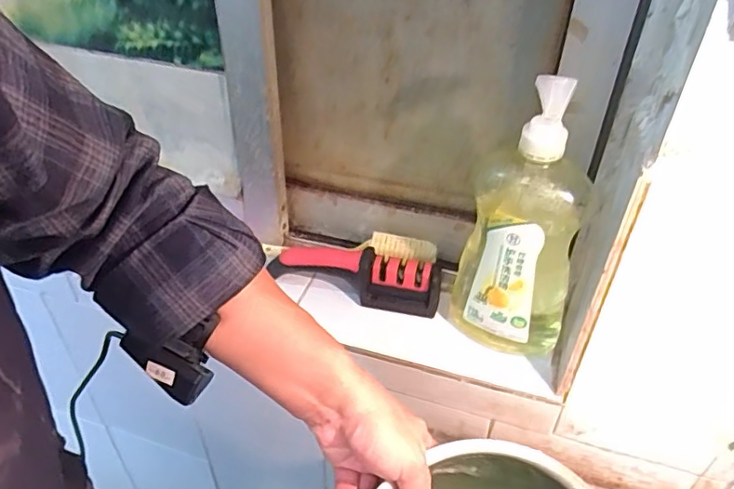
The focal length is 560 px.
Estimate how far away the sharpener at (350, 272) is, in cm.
62.6
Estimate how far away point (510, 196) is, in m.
0.469
